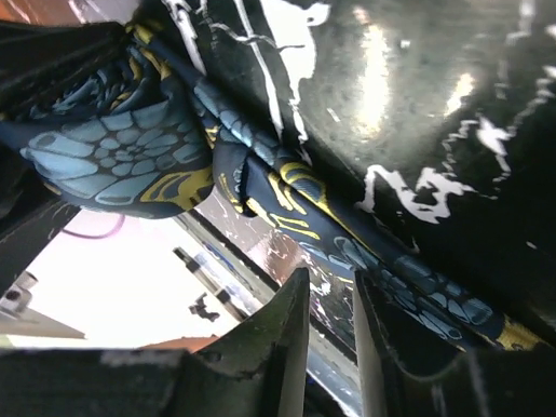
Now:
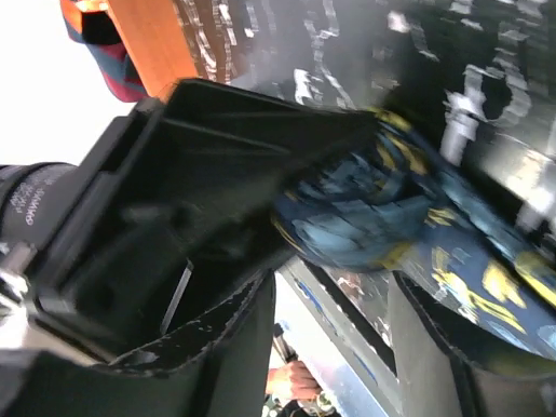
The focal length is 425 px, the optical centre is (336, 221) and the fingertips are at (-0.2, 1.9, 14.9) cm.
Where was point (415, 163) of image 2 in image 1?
[164, 74]
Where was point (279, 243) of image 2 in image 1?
[46, 193]
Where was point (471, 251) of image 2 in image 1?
[249, 169]
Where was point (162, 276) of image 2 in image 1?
out of view
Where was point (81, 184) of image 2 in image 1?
out of view
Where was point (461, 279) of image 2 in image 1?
[259, 203]
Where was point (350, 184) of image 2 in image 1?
[88, 102]
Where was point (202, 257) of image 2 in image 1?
out of view
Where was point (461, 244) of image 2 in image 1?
[236, 166]
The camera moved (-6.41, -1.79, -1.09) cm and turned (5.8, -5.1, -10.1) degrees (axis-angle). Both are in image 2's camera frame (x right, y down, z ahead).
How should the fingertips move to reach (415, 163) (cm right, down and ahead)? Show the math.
In image 1: (164, 74)
Lens distortion: small
With the camera's turn undone = (164, 74) rotated by (-5.8, 5.1, 10.1) degrees = (234, 101)
Shift in x = 234 − 415 = -181 px
Pixels from centre = 234 − 336 = -102 px
Depth = (focal length × move right − pixels from centre × move ahead) / shift = (425 × (-6.41) − (-102) × (-1.09)) / (-181) = (-2724.25 − 111.18) / (-181) = -2835.43 / (-181) = 15.7 cm
Right of the camera = (x − centre x) × depth / focal length = (415 − 336) × 15.7 / 425 = 2.9 cm
Down from the camera = (y − centre y) × depth / focal length = (163 − 221) × 15.7 / 425 = -2.1 cm
From the fingertips = (right, down, depth) − fingertips = (2.9, -2.1, 15.7) − (-0.2, 1.9, 14.9) = (3.1, -4.0, 0.8) cm
Would closing now pinch that exact spot? no
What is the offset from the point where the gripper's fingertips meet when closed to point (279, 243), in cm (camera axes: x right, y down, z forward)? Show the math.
In image 1: (46, 193)
Lens distortion: small
With the camera's turn undone = (46, 193) rotated by (-5.8, 5.1, 10.1) degrees = (105, 192)
Shift in x = 105 − 279 = -174 px
Pixels from centre = 105 − 336 = -231 px
Depth = (focal length × move right − pixels from centre × move ahead) / shift = (425 × (-6.41) − (-231) × (-1.09)) / (-174) = (-2724.25 − 251.79) / (-174) = -2976.04 / (-174) = 17.1 cm
Right of the camera = (x − centre x) × depth / focal length = (279 − 336) × 17.1 / 425 = -2.3 cm
Down from the camera = (y − centre y) × depth / focal length = (243 − 221) × 17.1 / 425 = 0.9 cm
From the fingertips = (right, down, depth) − fingertips = (-2.3, 0.9, 17.1) − (-0.2, 1.9, 14.9) = (-2.1, -1.0, 2.2) cm
Would closing now pinch that exact spot? no
